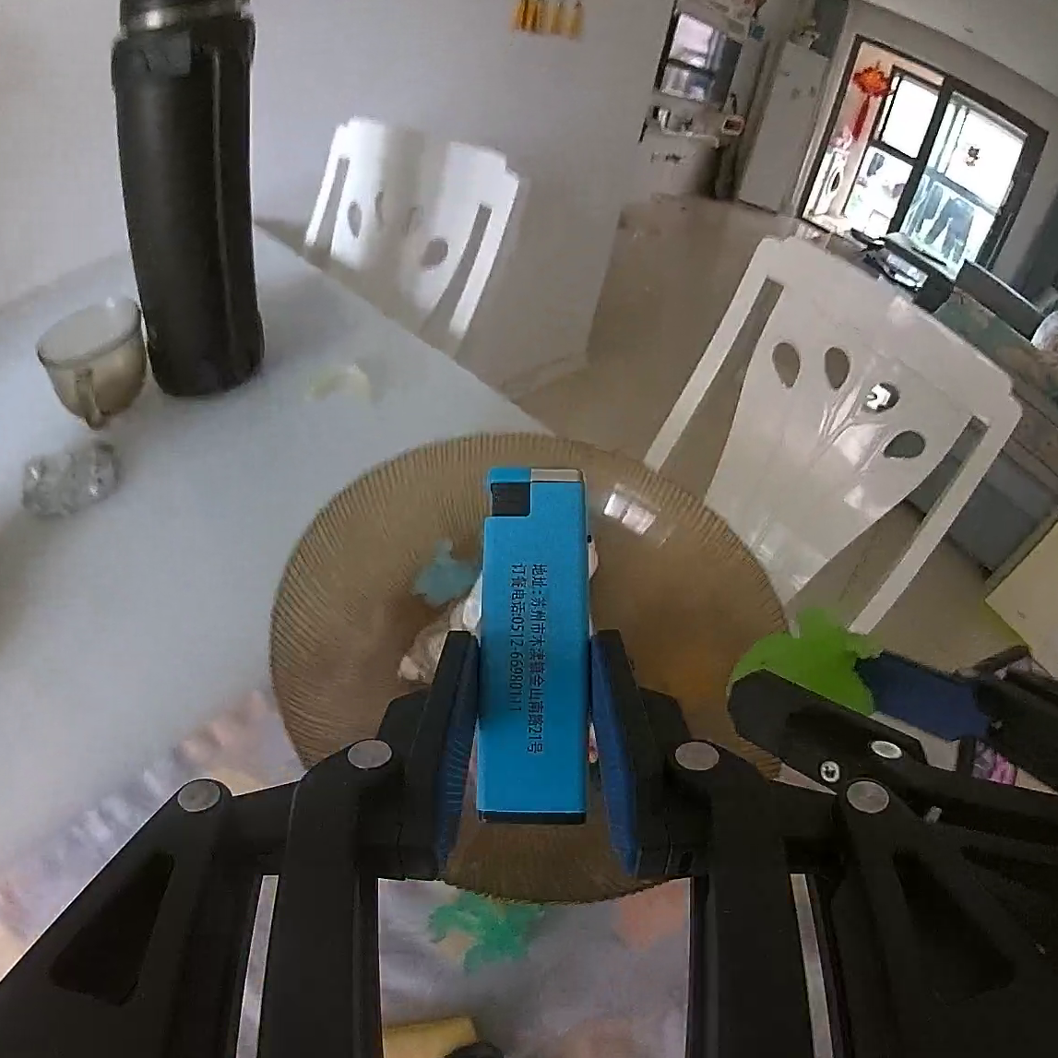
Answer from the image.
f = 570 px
depth from camera for the flat blue rectangular lighter seen at column 534, row 643
(Unit: cm)
10.5
Give me the width of the flat blue rectangular lighter seen at column 534, row 643, please. (Unit: cm)
2.1
How far does the teal toy seen at column 486, row 924 lie from the point of view of this shot in cm?
20.7
Could you estimate how far the ribbed amber-brown bowl seen at column 343, row 550 is from the camera in cm?
28.9
